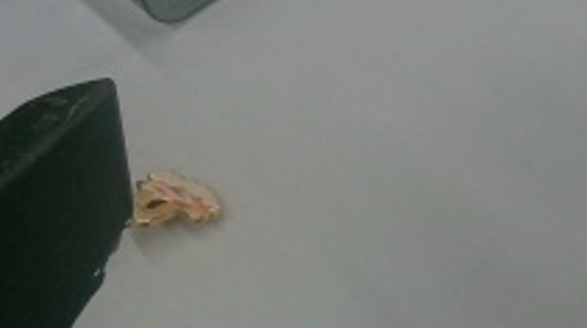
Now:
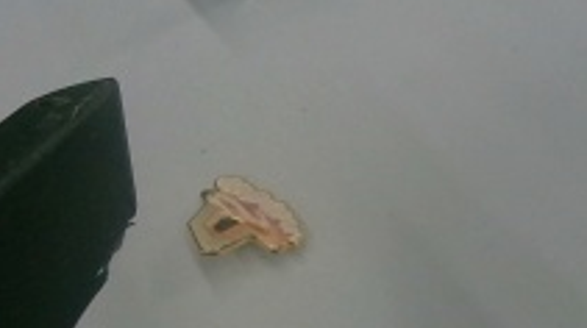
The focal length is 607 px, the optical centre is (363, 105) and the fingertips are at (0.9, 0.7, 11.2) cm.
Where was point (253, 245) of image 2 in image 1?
[179, 218]
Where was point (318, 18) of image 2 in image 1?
[236, 43]
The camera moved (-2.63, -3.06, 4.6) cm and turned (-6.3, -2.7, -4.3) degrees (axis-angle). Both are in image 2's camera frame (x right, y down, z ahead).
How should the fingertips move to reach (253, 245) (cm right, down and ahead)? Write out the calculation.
Same point in image 1: (179, 218)
Lens distortion: small
Corrected for the turn = (179, 218) rotated by (6.3, 2.7, 4.3) degrees = (207, 136)
Disparity in y = 136 - 245 = -109 px
Pixels from centre = 136 - 105 = 31 px
Depth = (focal length · move down - pixels from centre · move ahead) / disparity = (607 · (-3.06) - 31 · 4.6) / (-109) = (-1857.42 - 142.6) / (-109) = -2000.02 / (-109) = 18.3 cm
Right of the camera = (x - centre x) · depth / focal length = (253 - 363) · 18.3 / 607 = -3.3 cm
Down from the camera = (y - centre y) · depth / focal length = (245 - 105) · 18.3 / 607 = 4.2 cm
From the fingertips = (right, down, depth) - fingertips = (-3.3, 4.2, 18.3) - (0.9, 0.7, 11.2) = (-4.2, 3.5, 7.1) cm
Between the fingers? no
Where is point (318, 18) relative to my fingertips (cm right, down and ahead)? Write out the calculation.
Same point in image 1: (236, 43)
Lens distortion: small
Corrected for the turn = (236, 43) rotated by (6.3, 2.7, 4.3) degrees = (271, -33)
Disparity in y = -33 - 18 = -51 px
Pixels from centre = -33 - 105 = -138 px
Depth = (focal length · move down - pixels from centre · move ahead) / disparity = (607 · (-3.06) - (-138) · 4.6) / (-51) = (-1857.42 - (-634.8)) / (-51) = -1222.62 / (-51) = 24.0 cm
Right of the camera = (x - centre x) · depth / focal length = (318 - 363) · 24.0 / 607 = -1.8 cm
Down from the camera = (y - centre y) · depth / focal length = (18 - 105) · 24.0 / 607 = -3.4 cm
From the fingertips = (right, down, depth) - fingertips = (-1.8, -3.4, 24.0) - (0.9, 0.7, 11.2) = (-2.7, -4.1, 12.8) cm
Between the fingers? no
